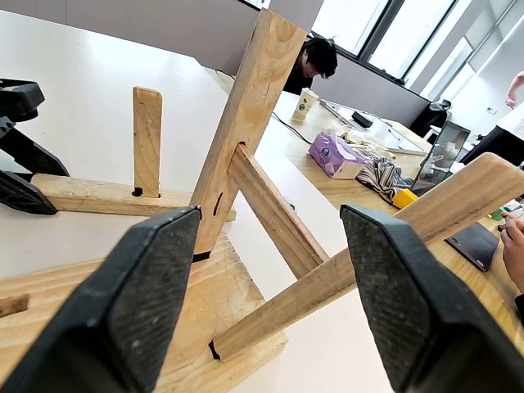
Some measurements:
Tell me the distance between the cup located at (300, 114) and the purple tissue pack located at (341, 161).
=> about 0.44 m
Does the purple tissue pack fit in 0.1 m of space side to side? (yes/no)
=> no
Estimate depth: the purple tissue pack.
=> about 0.61 m
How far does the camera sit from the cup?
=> about 0.96 m
